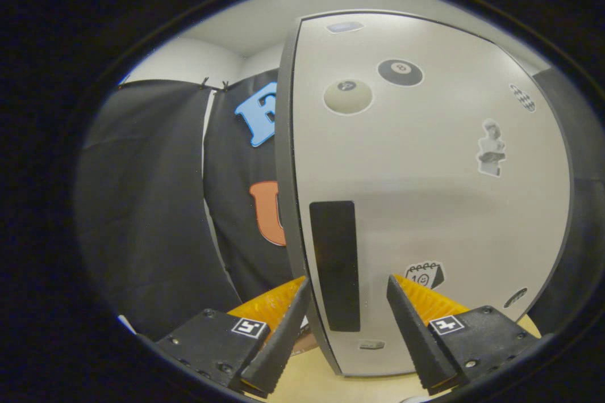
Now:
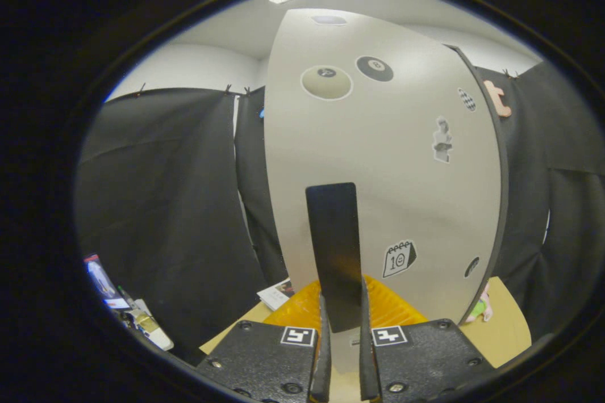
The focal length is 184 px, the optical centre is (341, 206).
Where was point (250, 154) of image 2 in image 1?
[225, 157]
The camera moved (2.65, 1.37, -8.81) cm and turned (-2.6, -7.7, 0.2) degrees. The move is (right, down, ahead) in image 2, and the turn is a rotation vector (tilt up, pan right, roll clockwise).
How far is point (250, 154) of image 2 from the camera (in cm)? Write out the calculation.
Match in image 1: (225, 157)
Lens distortion: too large to triangulate
Depth by eye ~ 97.9 cm
